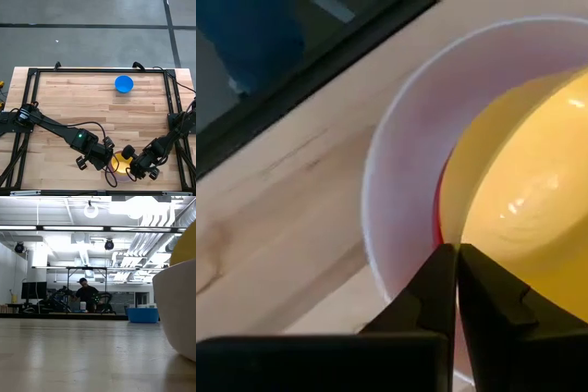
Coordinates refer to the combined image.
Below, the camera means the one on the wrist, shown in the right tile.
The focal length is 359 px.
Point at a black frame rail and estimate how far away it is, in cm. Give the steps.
Position in the image: (289, 98)
Opposite edges: (237, 104), (260, 134)
Span in the image = √((260 − 237)² + (134 − 104)²) = 38 px
True span ≈ 2.2 cm
Depth = focal length × true span ÷ span in the image = 359 × 2.2 ÷ 38 = 20.8 cm
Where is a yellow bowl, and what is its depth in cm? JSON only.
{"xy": [583, 186], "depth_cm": 15.3}
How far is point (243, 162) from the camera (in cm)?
19.8
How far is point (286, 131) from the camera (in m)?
0.201
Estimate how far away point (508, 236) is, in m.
0.146
